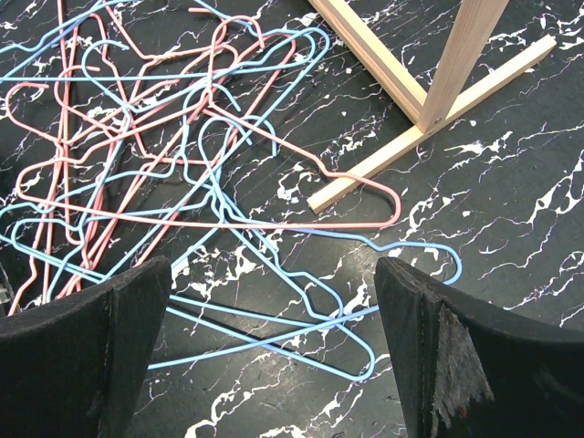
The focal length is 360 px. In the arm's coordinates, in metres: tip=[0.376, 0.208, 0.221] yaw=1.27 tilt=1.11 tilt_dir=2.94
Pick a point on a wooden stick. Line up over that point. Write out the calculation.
Wooden stick: at (366, 46)
Where the gripper would land: (317, 285)
Error right in the image: about 0.054 m
Error up in the image: about 0.221 m
Image right, in the arm's axes = (cos(yaw), sin(yaw)) = (cos(1.27), sin(1.27)) = (0.296, 0.955)
Image up, in the arm's axes = (-sin(yaw), cos(yaw)) = (-0.955, 0.296)
Move = error right * image right + error up * image up = 0.054 * (0.296, 0.955) + 0.221 * (-0.955, 0.296) = (-0.195, 0.117) m
Goal = tip + move = (0.376, 0.208) + (-0.195, 0.117) = (0.181, 0.325) m
Distance to move = sqrt((-0.195)^2 + 0.117^2) = 0.227 m
Lined up already (within 0.02 m)? 0.227 >= 0.02, so no
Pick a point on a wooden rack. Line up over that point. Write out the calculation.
Wooden rack: at (431, 109)
Where the gripper would land: (317, 285)
Error right in the image: about 0.101 m
Error up in the image: about 0.136 m
Image right, in the arm's axes = (cos(yaw), sin(yaw)) = (cos(1.27), sin(1.27)) = (0.296, 0.955)
Image up, in the arm's axes = (-sin(yaw), cos(yaw)) = (-0.955, 0.296)
Move = error right * image right + error up * image up = 0.101 * (0.296, 0.955) + 0.136 * (-0.955, 0.296) = (-0.100, 0.137) m
Goal = tip + move = (0.376, 0.208) + (-0.100, 0.137) = (0.276, 0.345) m
Distance to move = sqrt((-0.100)^2 + 0.137^2) = 0.170 m
Lined up already (within 0.02 m)? 0.170 >= 0.02, so no
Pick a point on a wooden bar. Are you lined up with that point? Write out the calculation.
Wooden bar: at (477, 17)
Where the gripper would land: (317, 285)
Error right in the image: about 0.105 m
Error up in the image: about 0.134 m
Image right, in the arm's axes = (cos(yaw), sin(yaw)) = (cos(1.27), sin(1.27)) = (0.296, 0.955)
Image up, in the arm's axes = (-sin(yaw), cos(yaw)) = (-0.955, 0.296)
Move = error right * image right + error up * image up = 0.105 * (0.296, 0.955) + 0.134 * (-0.955, 0.296) = (-0.097, 0.140) m
Goal = tip + move = (0.376, 0.208) + (-0.097, 0.140) = (0.279, 0.348) m
Distance to move = sqrt((-0.097)^2 + 0.140^2) = 0.170 m
Lined up (within 0.02 m)? 0.170 >= 0.02, so no
